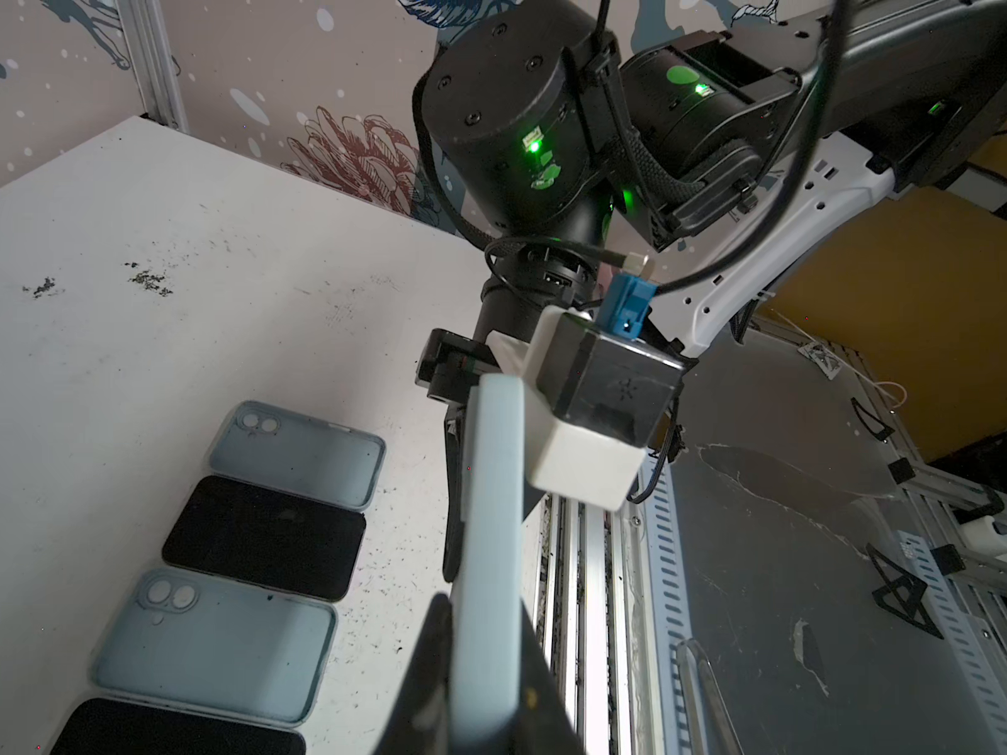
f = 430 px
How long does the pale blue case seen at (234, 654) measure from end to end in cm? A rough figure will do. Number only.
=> 15
